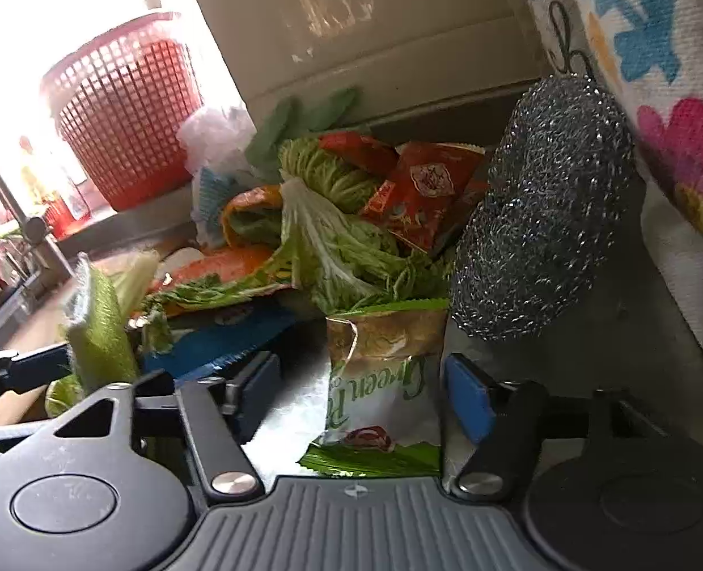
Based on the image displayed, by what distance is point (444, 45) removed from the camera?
0.294m

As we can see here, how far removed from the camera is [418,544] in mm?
47

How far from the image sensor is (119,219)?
52.3 centimetres

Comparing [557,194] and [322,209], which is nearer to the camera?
[557,194]

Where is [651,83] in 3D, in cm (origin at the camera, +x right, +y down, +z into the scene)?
(9.3, -6.1, 9.5)

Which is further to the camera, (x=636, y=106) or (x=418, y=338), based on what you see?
(x=418, y=338)

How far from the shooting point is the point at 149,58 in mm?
383

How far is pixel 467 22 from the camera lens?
0.275 m

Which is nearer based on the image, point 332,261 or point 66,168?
point 332,261

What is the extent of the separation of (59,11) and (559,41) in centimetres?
84.3

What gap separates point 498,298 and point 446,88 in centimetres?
24.6

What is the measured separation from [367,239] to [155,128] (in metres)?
0.341

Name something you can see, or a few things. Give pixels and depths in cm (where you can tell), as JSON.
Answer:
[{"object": "steel wool scourer", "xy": [543, 218]}, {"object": "green-and-white snack packet", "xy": [378, 388]}, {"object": "flowered cloth", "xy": [696, 127], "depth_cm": 8.4}, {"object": "red snack wrapper", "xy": [424, 189], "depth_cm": 21.6}]

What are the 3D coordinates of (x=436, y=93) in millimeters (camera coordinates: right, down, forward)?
(71, -159, 323)

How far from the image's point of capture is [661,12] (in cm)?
7.2

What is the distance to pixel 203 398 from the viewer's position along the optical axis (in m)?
0.085

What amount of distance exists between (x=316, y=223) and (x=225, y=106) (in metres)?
0.267

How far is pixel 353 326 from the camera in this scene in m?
0.167
